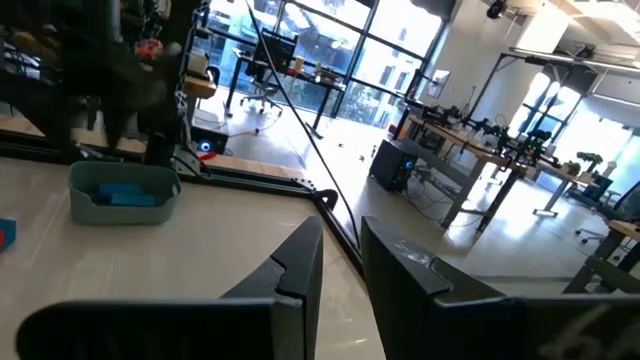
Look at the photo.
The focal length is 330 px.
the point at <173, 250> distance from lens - 0.50 m
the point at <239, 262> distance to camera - 0.53 m
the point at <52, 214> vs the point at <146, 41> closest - the point at <52, 214>
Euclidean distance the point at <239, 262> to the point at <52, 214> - 0.28 m
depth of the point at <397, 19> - 4.86 m
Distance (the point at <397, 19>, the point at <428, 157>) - 2.52 m
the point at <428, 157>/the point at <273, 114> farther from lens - the point at <273, 114>
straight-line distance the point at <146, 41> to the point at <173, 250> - 1.54 m
